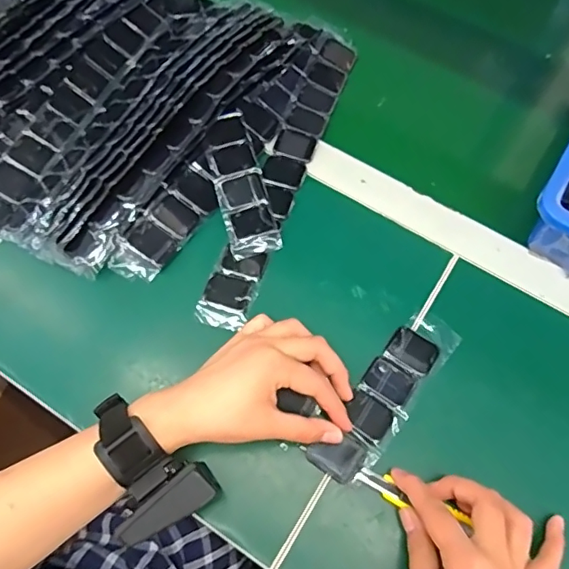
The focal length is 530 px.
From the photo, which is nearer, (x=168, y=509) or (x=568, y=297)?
(x=168, y=509)

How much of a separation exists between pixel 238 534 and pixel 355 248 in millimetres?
255

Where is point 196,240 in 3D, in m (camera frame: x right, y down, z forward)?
(-0.079, -0.040, 0.477)

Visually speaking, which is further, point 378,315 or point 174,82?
point 174,82

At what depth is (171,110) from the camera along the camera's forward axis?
0.492 metres

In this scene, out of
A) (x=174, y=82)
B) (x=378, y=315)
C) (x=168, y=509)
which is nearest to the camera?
(x=168, y=509)

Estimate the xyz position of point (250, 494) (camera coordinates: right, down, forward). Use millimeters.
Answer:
(-25, 158, 399)

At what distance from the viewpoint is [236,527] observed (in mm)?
389

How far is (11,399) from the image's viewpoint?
85.4cm

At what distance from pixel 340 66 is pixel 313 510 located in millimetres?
440

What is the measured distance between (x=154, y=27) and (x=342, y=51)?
0.680ft

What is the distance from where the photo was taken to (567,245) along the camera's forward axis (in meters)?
0.444

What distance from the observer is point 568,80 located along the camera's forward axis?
697 millimetres

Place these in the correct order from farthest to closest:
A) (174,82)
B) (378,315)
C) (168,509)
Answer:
1. (174,82)
2. (378,315)
3. (168,509)

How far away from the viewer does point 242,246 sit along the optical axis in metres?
0.471

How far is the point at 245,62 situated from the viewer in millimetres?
522

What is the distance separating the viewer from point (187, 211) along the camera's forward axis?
0.480 metres

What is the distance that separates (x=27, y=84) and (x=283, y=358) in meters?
0.372

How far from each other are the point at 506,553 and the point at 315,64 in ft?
1.557

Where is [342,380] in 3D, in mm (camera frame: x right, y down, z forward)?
(45, 75, 412)

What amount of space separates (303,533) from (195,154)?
13.26 inches

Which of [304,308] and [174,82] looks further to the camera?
[174,82]

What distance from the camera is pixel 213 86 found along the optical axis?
504 mm
